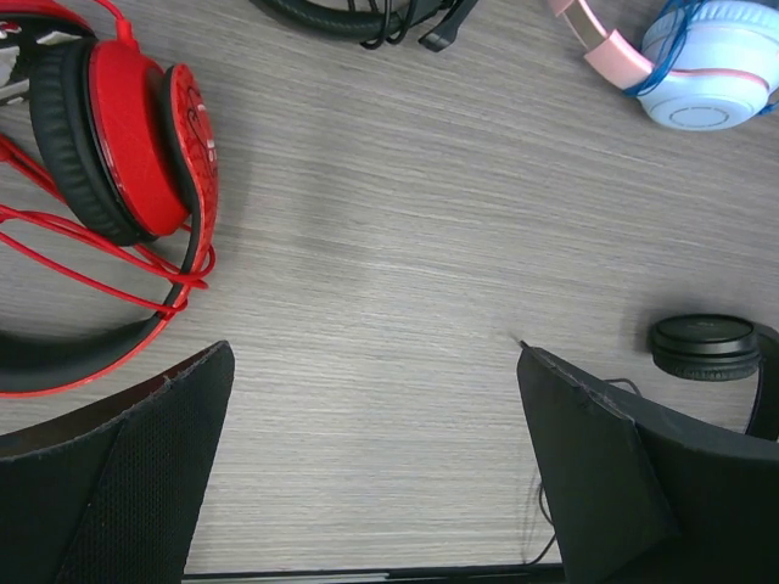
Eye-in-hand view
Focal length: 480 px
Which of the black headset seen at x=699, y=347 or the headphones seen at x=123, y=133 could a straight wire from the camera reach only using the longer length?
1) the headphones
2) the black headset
2
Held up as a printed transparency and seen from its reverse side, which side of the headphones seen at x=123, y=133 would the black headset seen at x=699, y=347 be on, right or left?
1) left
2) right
1
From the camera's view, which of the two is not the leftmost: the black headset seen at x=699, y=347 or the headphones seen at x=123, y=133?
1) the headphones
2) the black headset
2
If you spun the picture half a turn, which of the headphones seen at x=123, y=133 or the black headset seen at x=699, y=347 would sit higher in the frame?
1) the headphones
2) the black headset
2
